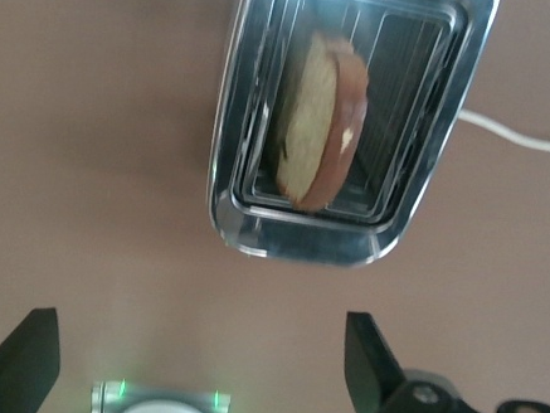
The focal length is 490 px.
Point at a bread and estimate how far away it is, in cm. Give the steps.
Location: (325, 98)
Endpoints: (301, 209), (335, 38)
Size in the image = √((335 − 301)² + (209 − 38)²) = 174 px
Real size ≈ 10.3 cm
Distance from the camera = focal length × real size / size in the image = 490 × 10.3 / 174 = 29.0 cm
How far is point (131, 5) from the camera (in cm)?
46.3
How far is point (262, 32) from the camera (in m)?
0.297
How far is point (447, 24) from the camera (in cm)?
29.3
